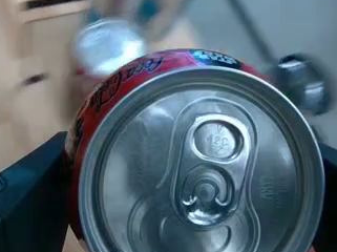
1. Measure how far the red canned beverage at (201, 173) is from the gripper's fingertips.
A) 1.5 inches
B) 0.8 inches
A
